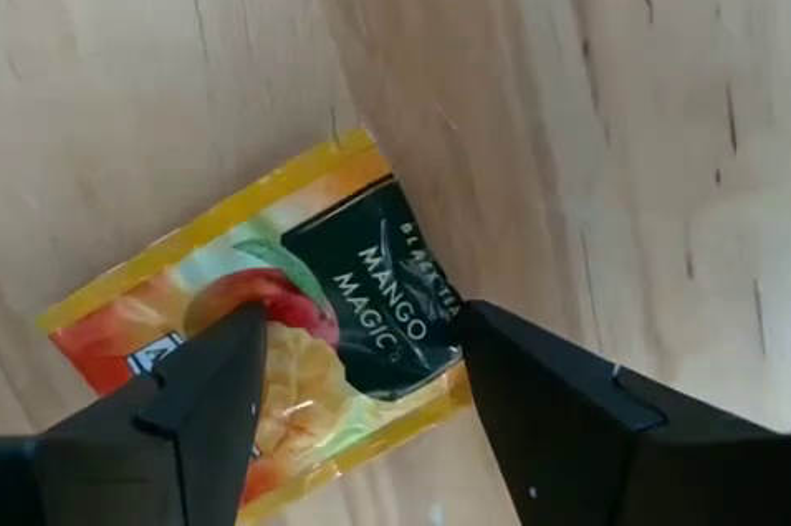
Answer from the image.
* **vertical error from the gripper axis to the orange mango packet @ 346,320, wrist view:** 4 mm up
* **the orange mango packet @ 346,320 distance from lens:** 102 mm
